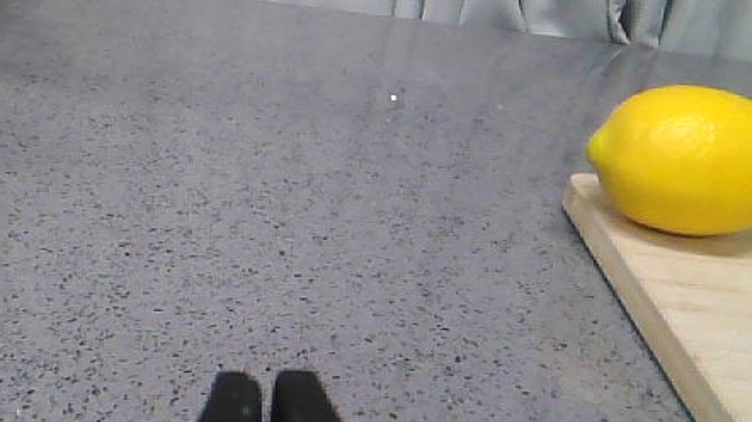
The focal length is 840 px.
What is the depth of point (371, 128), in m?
0.498
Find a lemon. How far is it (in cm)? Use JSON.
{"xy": [693, 159], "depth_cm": 34.2}
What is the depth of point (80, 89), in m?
0.497
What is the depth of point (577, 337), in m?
0.326
